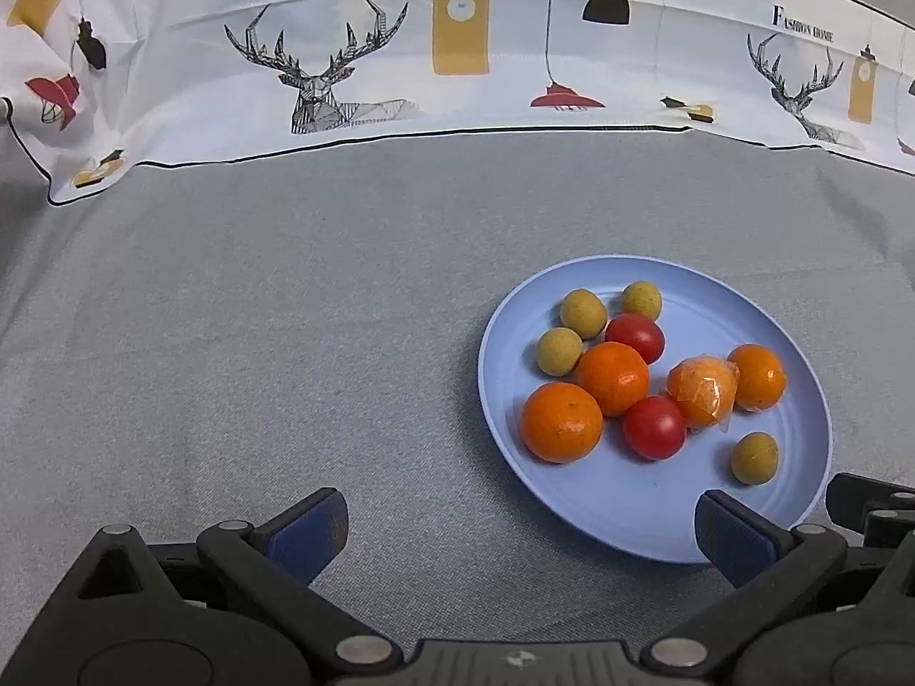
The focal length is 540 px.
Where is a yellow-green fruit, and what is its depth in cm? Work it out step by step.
Location: (557, 349)
Endpoints: (535, 352), (582, 352)
Size in the image = 582 - 535 = 47 px
True size ≈ 2.4 cm
Depth = focal length × true size / size in the image = 540 × 2.4 / 47 = 27.6 cm
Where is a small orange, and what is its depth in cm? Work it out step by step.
Location: (612, 372)
Endpoints: (591, 348), (636, 401)
Size in the image = √((636 - 591)² + (401 - 348)²) = 70 px
True size ≈ 3.6 cm
Depth = focal length × true size / size in the image = 540 × 3.6 / 70 = 27.8 cm
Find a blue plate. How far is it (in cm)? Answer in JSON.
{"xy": [637, 505], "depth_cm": 25.1}
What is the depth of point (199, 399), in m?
0.253
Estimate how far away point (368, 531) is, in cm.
22.7
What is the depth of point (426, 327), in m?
0.313
